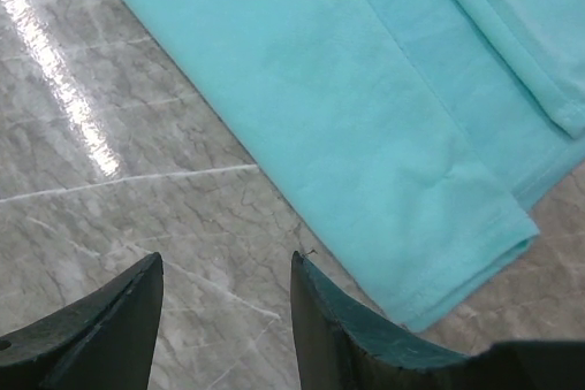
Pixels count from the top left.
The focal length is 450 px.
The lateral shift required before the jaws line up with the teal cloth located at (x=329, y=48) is 5.1 centimetres right.
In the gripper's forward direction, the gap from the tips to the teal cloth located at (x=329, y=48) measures 13.4 centimetres.
